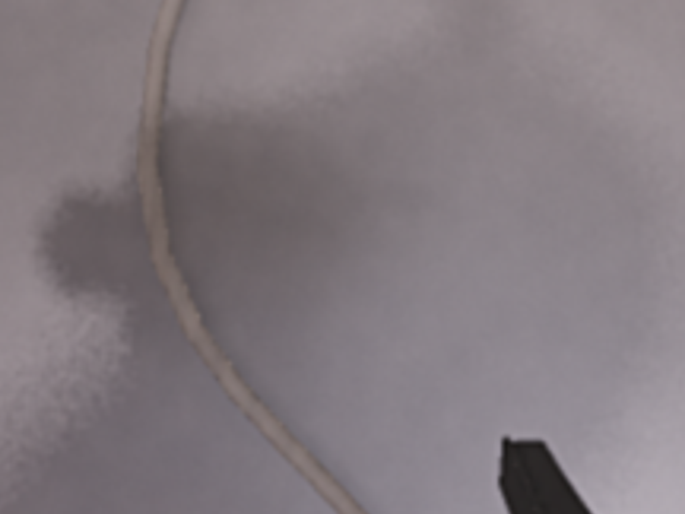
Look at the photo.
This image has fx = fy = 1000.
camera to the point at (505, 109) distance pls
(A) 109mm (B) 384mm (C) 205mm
C
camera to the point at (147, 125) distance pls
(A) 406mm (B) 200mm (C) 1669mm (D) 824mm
B
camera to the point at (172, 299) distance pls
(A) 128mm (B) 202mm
B
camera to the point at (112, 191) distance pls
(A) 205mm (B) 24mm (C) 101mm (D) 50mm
A
